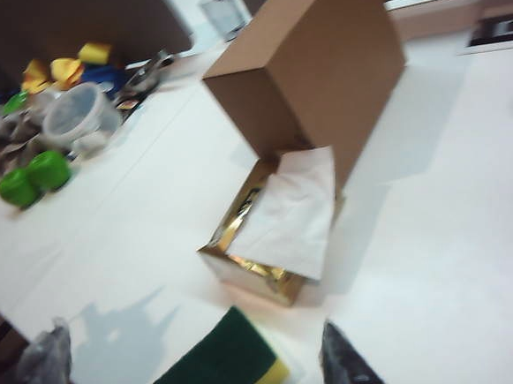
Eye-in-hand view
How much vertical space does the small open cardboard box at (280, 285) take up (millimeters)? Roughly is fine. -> Around 64 mm.
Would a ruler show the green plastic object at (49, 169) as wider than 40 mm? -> Yes.
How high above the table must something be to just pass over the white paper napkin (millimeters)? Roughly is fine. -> Around 69 mm.
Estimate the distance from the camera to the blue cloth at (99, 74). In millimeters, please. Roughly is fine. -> Around 1066 mm.
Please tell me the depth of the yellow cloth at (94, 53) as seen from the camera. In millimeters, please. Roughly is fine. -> Around 1097 mm.
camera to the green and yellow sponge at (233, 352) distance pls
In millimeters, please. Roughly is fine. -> Around 340 mm.
